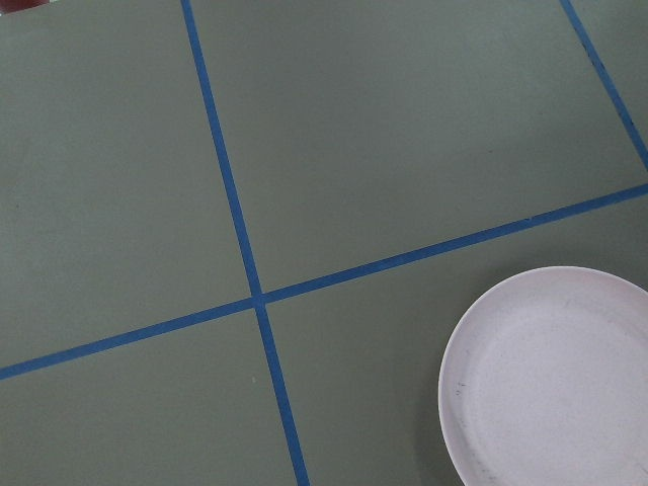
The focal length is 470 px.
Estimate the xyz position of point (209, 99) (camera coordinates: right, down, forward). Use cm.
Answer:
(-12.1, -15.3, 49.5)

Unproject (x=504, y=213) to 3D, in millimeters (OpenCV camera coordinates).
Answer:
(173, -31, 452)

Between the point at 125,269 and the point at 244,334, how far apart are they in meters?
0.132

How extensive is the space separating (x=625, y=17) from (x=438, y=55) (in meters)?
0.207

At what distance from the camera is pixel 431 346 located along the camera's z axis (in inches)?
16.61

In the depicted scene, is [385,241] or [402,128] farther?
[402,128]

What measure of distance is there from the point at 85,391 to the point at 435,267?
13.28 inches

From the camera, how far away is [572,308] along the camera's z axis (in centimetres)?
41.9

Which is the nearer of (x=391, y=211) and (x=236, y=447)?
(x=236, y=447)

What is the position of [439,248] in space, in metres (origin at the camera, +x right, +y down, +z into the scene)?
(0.109, 0.003, 0.445)

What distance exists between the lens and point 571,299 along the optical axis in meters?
0.419

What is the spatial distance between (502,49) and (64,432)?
567 millimetres

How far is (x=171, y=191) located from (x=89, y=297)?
0.413 feet

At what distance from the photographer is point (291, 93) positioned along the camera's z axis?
0.493 metres

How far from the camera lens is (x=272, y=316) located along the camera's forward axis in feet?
1.422

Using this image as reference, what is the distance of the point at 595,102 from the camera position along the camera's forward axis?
478mm

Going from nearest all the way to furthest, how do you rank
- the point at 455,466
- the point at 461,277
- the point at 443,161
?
the point at 455,466 < the point at 461,277 < the point at 443,161

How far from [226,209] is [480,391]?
0.942ft

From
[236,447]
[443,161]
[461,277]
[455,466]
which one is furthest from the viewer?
[443,161]

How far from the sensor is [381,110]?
19.08 inches

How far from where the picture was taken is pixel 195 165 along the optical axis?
1.561 ft

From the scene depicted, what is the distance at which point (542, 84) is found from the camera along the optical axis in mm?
486
